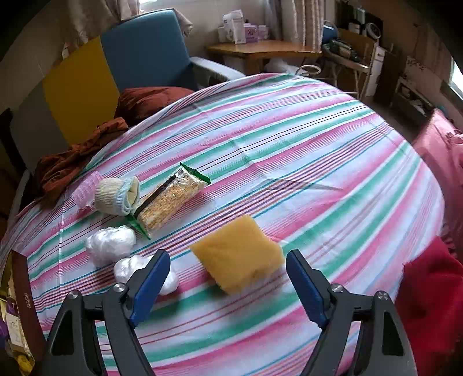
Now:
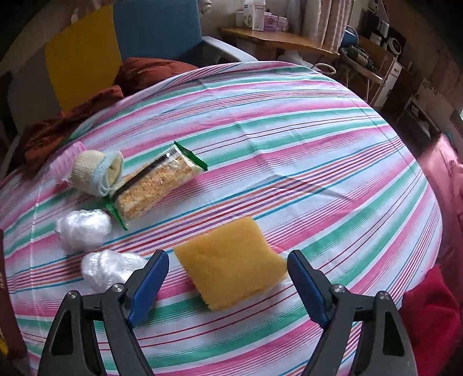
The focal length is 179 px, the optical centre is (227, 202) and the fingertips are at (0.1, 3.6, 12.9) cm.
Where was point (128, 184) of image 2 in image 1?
[146, 202]
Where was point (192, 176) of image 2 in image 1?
[199, 189]
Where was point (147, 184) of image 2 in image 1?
[162, 201]
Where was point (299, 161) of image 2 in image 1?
[288, 164]
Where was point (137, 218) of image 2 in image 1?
[157, 228]
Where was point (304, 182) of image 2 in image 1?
[294, 181]
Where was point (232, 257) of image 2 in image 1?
[236, 248]
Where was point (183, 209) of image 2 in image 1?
[194, 217]
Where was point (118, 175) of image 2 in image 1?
[136, 196]
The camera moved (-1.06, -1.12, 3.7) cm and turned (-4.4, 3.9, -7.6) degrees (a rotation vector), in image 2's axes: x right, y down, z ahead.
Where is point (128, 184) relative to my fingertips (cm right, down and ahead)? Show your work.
In image 1: (146, 202)
Lens distortion: too large to triangulate
Depth ≈ 16.5 cm
Right of the camera ≈ -10.3 cm
Down from the camera ≈ -1.9 cm
From the fingertips = (right, down, depth) - fingertips = (-10.3, -1.9, 16.5) - (0.1, 3.6, 12.9) = (-10.4, -5.5, 3.6) cm
Between the fingers? no
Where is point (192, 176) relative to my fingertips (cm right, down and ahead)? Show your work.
In image 1: (199, 189)
Lens distortion: small
Without the rotation = (199, 189) rotated by (4.4, -3.9, 7.6) degrees = (189, 170)
Parallax in y = 170 - 176 = -6 px, too small to triangulate
Depth ≈ 17.8 cm
Right of the camera = (x - centre x) · depth / focal length = (192 - 227) · 17.8 / 179 = -3.5 cm
Down from the camera = (y - centre y) · depth / focal length = (176 - 202) · 17.8 / 179 = -2.6 cm
From the fingertips = (right, down, depth) - fingertips = (-3.5, -2.6, 17.8) - (0.1, 3.6, 12.9) = (-3.6, -6.2, 4.9) cm
Between the fingers? no
